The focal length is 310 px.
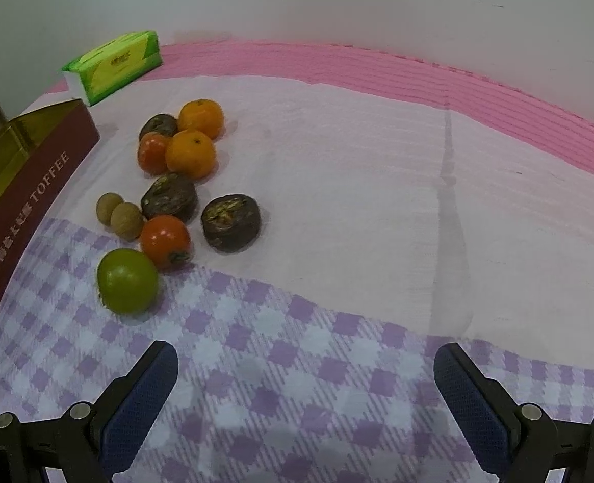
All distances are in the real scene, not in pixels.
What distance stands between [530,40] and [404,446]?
1.617 ft

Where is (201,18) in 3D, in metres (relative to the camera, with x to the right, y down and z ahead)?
(-0.162, -0.374, 0.410)

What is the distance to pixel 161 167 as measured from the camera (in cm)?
22.6

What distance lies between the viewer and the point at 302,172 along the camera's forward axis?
22.7cm

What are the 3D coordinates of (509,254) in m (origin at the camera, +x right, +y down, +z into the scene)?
(0.145, 0.008, 0.179)

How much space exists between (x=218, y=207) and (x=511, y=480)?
182 millimetres

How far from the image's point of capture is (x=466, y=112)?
0.28 m

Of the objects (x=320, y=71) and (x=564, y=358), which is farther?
(x=320, y=71)

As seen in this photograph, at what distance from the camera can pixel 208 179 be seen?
0.23 meters

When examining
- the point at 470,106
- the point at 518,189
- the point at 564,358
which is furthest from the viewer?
the point at 470,106

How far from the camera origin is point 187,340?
0.15 metres

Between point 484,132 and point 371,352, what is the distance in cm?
25.6

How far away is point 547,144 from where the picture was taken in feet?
0.87

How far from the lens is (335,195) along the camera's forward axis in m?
0.21

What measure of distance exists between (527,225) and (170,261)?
0.25 meters

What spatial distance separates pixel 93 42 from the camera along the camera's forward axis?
1.546ft

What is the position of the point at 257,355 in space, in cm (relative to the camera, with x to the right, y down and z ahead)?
(-2.0, 5.7, 14.8)

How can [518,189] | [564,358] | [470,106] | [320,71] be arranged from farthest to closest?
[320,71] → [470,106] → [518,189] → [564,358]

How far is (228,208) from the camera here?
17.9 centimetres

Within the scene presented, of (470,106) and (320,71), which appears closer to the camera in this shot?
(470,106)

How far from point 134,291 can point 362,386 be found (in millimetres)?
124

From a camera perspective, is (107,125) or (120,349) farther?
(107,125)
